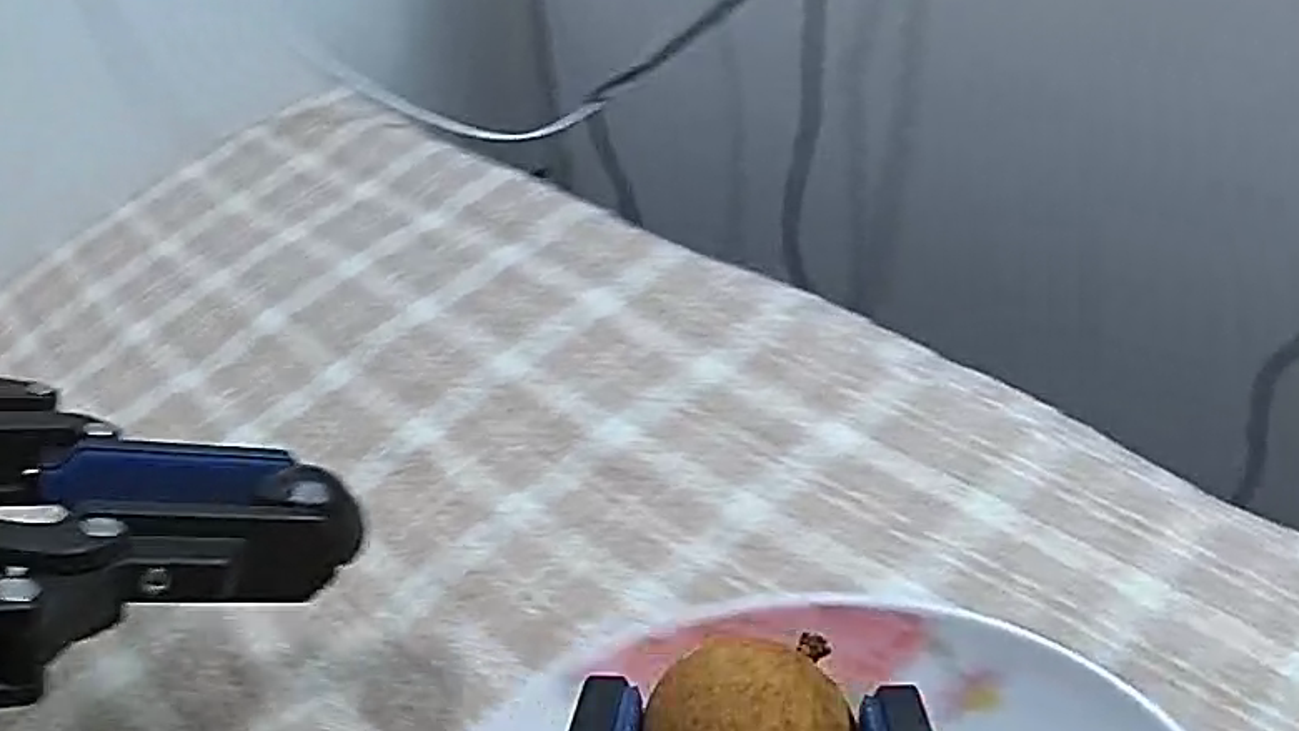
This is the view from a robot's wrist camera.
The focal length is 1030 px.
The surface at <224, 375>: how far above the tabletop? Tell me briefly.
The surface at <224, 375> is 0.000 m above the tabletop.
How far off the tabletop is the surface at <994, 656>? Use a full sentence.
Relative to the tabletop, the height of the surface at <994, 656> is 0.031 m.
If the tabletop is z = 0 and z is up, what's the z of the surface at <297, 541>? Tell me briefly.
The surface at <297, 541> is 0.070 m above the tabletop.
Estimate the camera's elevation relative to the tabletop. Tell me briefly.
The camera is 0.212 m above the tabletop.
